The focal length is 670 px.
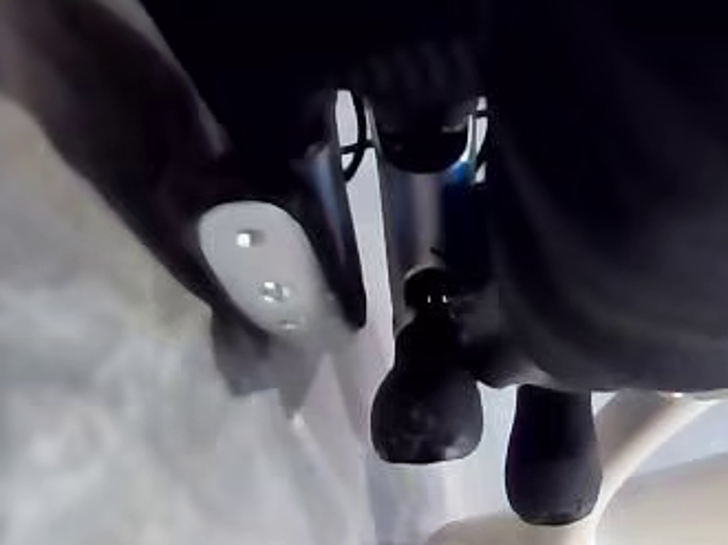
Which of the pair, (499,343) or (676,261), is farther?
(499,343)

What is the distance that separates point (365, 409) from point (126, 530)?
82 millimetres

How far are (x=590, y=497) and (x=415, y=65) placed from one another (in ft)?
0.272

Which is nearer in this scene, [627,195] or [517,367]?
[627,195]

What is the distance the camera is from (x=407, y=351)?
0.113m

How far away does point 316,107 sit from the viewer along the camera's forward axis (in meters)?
0.085

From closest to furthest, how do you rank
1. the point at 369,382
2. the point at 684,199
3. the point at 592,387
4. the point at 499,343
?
1. the point at 684,199
2. the point at 592,387
3. the point at 499,343
4. the point at 369,382

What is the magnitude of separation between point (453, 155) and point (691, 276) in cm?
5.7

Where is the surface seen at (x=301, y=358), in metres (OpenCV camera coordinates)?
(-0.011, 0.016, 0.125)

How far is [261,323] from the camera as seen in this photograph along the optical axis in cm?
10.6

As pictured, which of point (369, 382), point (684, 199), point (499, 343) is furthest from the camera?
point (369, 382)

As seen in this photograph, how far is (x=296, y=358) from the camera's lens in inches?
4.83

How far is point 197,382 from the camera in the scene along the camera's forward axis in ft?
0.304

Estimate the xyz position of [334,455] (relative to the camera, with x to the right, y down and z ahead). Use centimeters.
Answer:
(-0.6, 3.4, 12.3)

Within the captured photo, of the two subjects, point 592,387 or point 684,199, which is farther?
point 592,387

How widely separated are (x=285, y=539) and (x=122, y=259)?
45mm

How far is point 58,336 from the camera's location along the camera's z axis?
0.070m

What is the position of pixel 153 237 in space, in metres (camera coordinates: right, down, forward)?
(-0.025, -0.004, 0.092)

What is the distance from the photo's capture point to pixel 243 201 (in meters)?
0.089

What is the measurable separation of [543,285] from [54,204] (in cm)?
4.9

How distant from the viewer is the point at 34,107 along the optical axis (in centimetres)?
7.8

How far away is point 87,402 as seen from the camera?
0.069 m

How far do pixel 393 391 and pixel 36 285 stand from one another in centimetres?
5.6
